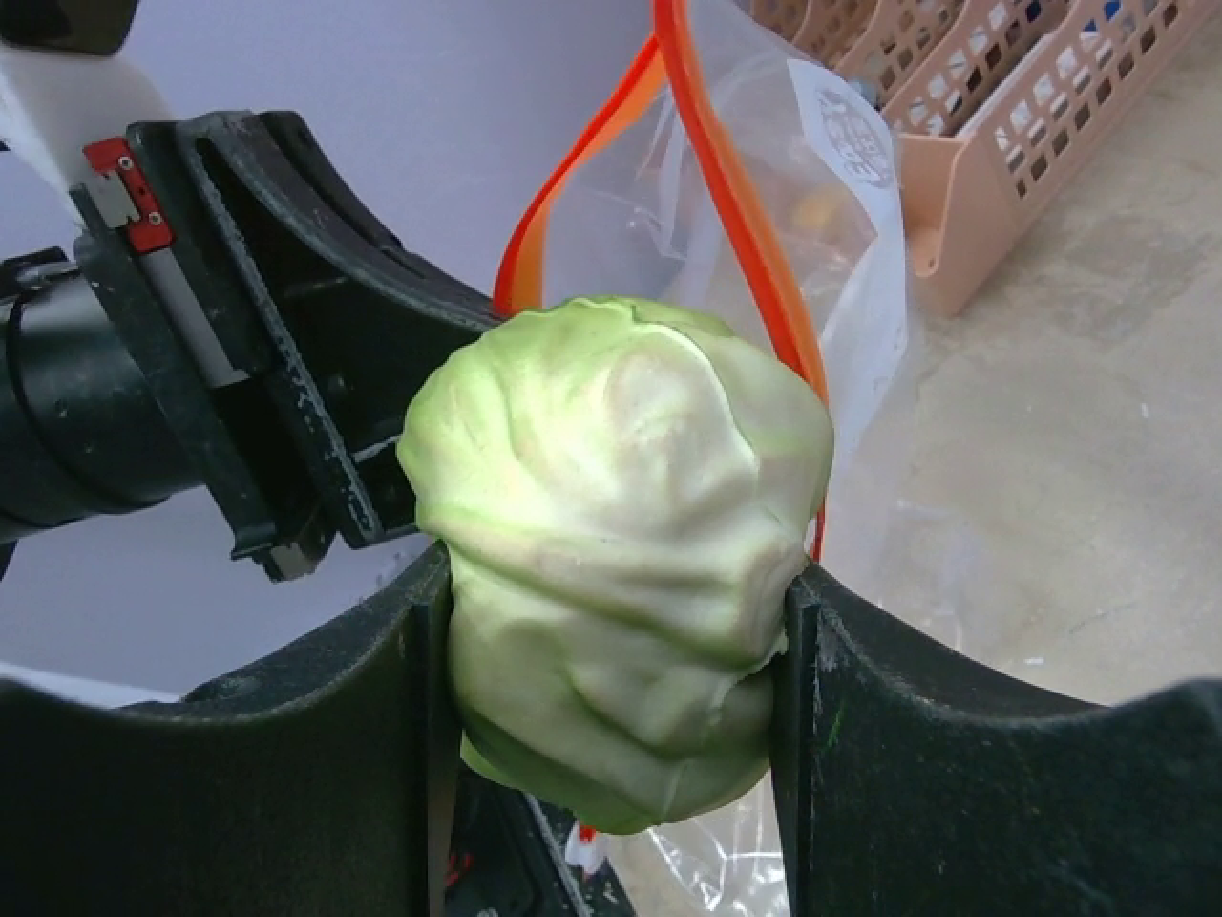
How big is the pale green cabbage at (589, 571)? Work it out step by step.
True size ≈ 8.2 cm
Edges: (541, 798), (647, 301)
Size in the image = sqrt((647 - 541)^2 + (798 - 301)^2) = 508 px
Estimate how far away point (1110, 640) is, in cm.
33.2
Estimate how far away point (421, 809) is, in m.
0.10
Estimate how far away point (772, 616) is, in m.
0.11
